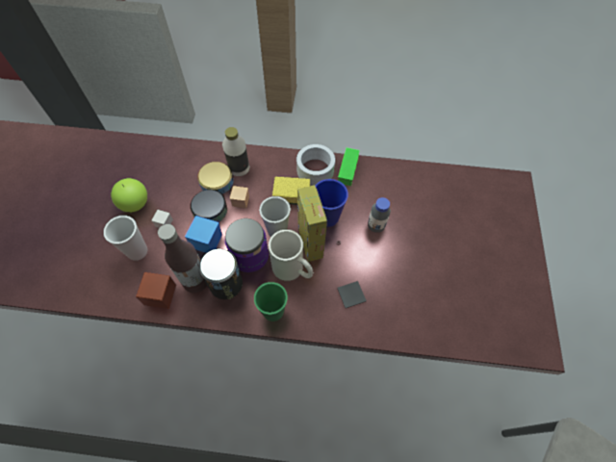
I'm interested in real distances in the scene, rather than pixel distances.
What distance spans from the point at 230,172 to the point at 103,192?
0.325 m

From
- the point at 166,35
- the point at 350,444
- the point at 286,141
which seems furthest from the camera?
the point at 286,141

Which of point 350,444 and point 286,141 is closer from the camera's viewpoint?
point 350,444

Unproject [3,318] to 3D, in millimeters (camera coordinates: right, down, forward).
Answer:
(-1348, 385, 1874)

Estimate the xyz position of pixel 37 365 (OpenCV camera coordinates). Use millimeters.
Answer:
(-1138, 564, 1779)

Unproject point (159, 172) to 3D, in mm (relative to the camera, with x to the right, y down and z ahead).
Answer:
(-385, -151, 1096)

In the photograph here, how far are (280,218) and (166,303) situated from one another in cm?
31.8

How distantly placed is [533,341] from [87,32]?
7.096 ft

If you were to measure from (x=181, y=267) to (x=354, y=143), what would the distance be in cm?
172.1

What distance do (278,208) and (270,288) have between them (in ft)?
0.649

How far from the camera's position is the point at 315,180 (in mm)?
1060

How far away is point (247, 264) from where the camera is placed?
92.0cm

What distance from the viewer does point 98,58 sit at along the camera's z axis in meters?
2.080

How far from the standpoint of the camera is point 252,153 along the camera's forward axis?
1.129m

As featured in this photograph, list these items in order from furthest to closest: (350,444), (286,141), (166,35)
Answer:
(286,141)
(166,35)
(350,444)

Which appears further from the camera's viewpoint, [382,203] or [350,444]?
[350,444]

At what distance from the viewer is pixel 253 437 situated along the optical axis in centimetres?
165.6

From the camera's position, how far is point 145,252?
979 mm

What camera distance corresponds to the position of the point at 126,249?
0.914 meters

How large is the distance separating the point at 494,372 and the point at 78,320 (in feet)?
5.939

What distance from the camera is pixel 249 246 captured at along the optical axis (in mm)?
880

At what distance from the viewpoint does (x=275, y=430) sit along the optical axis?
5.473ft
